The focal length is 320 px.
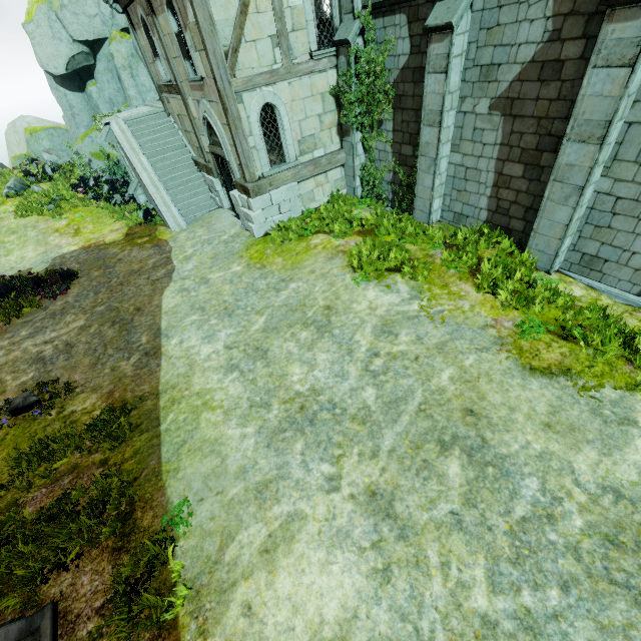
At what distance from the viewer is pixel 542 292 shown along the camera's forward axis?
6957 millimetres

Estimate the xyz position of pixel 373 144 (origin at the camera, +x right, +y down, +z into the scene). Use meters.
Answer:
(1.84, -6.16, 11.23)

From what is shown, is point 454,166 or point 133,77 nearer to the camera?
point 454,166

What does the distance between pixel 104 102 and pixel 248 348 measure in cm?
2242

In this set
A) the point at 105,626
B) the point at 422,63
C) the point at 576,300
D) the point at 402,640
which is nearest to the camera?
the point at 402,640

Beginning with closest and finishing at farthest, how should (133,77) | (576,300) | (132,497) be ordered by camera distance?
(132,497) → (576,300) → (133,77)

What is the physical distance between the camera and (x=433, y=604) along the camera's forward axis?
367cm

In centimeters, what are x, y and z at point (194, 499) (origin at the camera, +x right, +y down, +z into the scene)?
(-209, 297, 532)

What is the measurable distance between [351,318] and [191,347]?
13.4ft

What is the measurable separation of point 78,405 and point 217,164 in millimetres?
9679

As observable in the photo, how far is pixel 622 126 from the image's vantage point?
5992 millimetres

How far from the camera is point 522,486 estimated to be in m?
4.39

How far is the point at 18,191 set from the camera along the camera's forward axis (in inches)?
715

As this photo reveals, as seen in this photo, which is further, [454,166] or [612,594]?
[454,166]

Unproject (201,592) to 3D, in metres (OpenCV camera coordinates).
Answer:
(-1.61, 3.69, 4.34)

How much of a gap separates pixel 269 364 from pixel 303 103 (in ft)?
28.9

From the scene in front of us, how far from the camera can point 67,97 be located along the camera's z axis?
19.8 meters

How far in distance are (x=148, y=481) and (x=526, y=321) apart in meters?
7.82

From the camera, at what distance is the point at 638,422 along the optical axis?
4.77m

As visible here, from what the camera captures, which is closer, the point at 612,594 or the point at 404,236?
the point at 612,594

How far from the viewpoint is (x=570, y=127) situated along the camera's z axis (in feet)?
20.4

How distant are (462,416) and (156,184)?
15.0 meters

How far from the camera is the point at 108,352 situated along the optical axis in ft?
28.6
